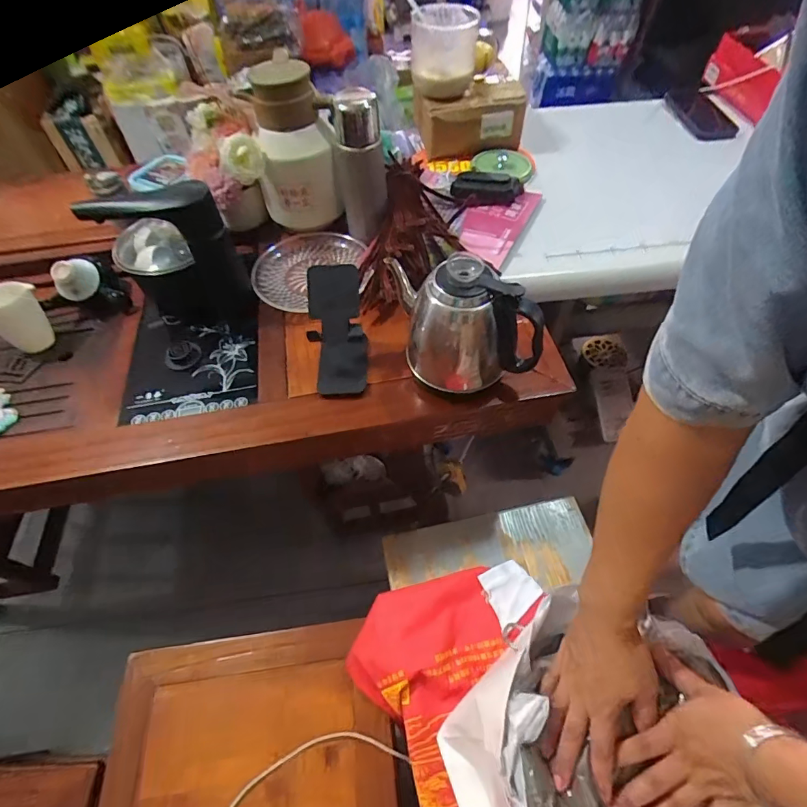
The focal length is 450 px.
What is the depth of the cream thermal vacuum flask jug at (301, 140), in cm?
72.5
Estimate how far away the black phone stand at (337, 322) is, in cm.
58.9
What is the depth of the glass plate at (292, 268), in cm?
73.5
